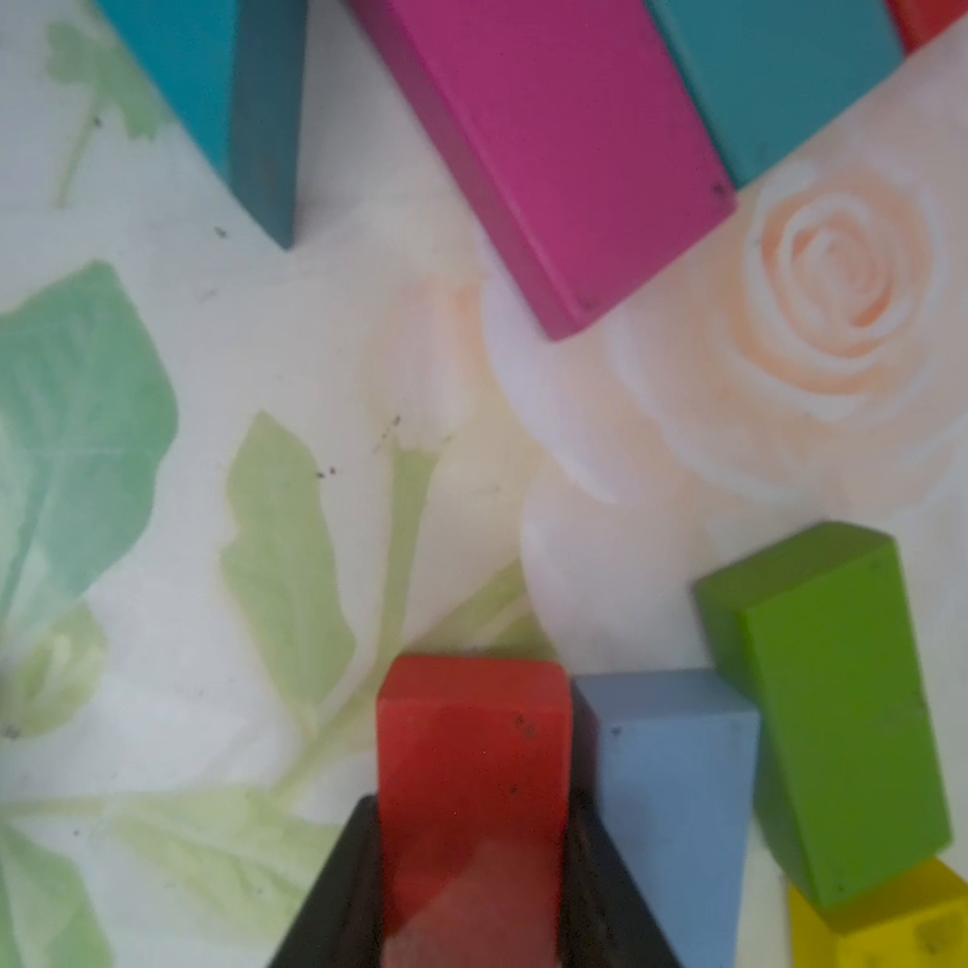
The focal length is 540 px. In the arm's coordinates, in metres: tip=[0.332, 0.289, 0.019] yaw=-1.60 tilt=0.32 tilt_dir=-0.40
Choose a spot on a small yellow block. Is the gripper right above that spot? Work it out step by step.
Small yellow block: pixel (911, 925)
Spot straight below the gripper: (473, 814)
Gap right in the image ≈ 0.085 m
Gap up in the image ≈ -0.025 m
Image right, in the arm's axes = (cos(yaw), sin(yaw)) = (cos(-1.60), sin(-1.60)) = (-0.029, -1.000)
Image up, in the arm's axes = (-sin(yaw), cos(yaw)) = (1.000, -0.029)
Move = gap right × image right + gap up × image up = 0.085 × (-0.029, -1.000) + (-0.025) × (1.000, -0.029) = (-0.027, -0.084) m
New position = tip + move = (0.332, 0.289) + (-0.027, -0.084) = (0.305, 0.205) m
Distance to move = √((-0.027)² + (-0.084)²) = 0.088 m
Lined up (within 0.02 m)? 0.088 ≥ 0.02, so no
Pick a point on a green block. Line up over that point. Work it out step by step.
Green block: pixel (809, 627)
Spot straight below the gripper: (473, 814)
Gap right in the image ≈ 0.058 m
Gap up in the image ≈ 0.032 m
Image right, in the arm's axes = (cos(yaw), sin(yaw)) = (cos(-1.60), sin(-1.60)) = (-0.029, -1.000)
Image up, in the arm's axes = (-sin(yaw), cos(yaw)) = (1.000, -0.029)
Move = gap right × image right + gap up × image up = 0.058 × (-0.029, -1.000) + 0.032 × (1.000, -0.029) = (0.030, -0.059) m
New position = tip + move = (0.332, 0.289) + (0.030, -0.059) = (0.362, 0.230) m
Distance to move = √(0.030² + (-0.059)²) = 0.066 m
Lined up before moving (within 0.02 m)? 0.066 ≥ 0.02, so no
